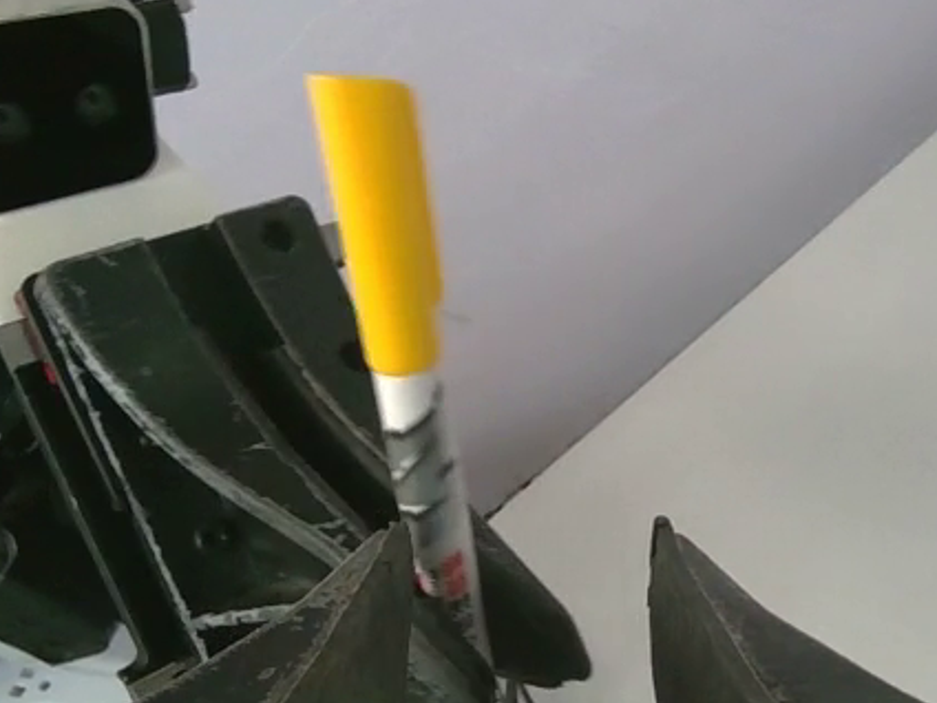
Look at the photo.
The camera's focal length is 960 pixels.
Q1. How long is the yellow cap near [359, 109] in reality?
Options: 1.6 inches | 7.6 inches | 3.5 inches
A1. 1.6 inches

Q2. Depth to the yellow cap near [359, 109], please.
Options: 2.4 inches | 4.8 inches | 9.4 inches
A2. 4.8 inches

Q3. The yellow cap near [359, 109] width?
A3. 0.5 inches.

